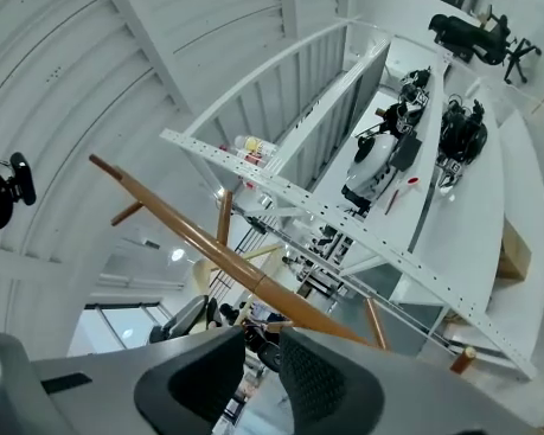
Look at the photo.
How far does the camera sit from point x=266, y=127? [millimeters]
Roughly 1146 millimeters.
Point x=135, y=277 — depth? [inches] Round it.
Depth: 155 inches.
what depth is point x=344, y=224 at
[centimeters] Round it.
45 centimeters, roughly.
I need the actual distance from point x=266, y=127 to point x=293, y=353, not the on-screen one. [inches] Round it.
My estimate is 50 inches.
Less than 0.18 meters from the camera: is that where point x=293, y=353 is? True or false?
True
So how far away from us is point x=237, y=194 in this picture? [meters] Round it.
Approximately 1.22 meters.
